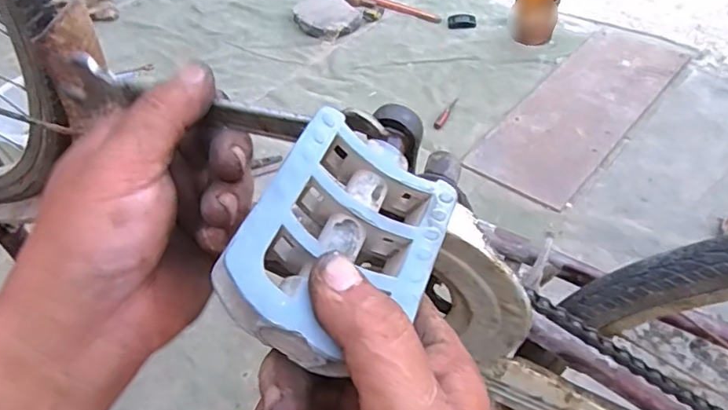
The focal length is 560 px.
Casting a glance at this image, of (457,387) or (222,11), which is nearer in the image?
(457,387)

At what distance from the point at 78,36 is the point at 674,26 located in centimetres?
175.0

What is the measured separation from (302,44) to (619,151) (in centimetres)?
94.9

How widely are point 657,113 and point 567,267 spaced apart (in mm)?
1137

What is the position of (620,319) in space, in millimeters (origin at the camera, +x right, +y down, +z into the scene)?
(181, 80, 405)

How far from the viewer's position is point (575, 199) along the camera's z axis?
4.065 ft

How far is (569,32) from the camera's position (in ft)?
5.464

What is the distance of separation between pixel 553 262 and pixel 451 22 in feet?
4.718

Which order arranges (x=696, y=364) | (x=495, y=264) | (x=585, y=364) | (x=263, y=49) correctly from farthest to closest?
1. (x=263, y=49)
2. (x=696, y=364)
3. (x=585, y=364)
4. (x=495, y=264)

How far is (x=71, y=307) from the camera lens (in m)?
0.218

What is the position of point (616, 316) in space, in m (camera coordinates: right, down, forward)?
(0.177, 0.078, 0.403)

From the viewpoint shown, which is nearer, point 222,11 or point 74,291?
point 74,291

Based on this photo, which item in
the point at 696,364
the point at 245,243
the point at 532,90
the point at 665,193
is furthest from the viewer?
the point at 532,90

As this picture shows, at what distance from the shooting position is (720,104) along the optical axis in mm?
1415

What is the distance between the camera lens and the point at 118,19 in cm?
184.2

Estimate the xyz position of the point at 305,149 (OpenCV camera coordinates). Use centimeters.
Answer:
(-2.2, -2.1, 21.1)

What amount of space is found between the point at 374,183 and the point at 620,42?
5.331 ft

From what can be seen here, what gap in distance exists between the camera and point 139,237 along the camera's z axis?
222mm

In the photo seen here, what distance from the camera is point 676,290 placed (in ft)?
1.171

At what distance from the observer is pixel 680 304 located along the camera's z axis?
370 millimetres

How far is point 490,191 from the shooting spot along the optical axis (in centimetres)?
127.2

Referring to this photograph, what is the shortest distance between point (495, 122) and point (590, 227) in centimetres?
36.4

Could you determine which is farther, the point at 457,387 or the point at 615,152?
the point at 615,152
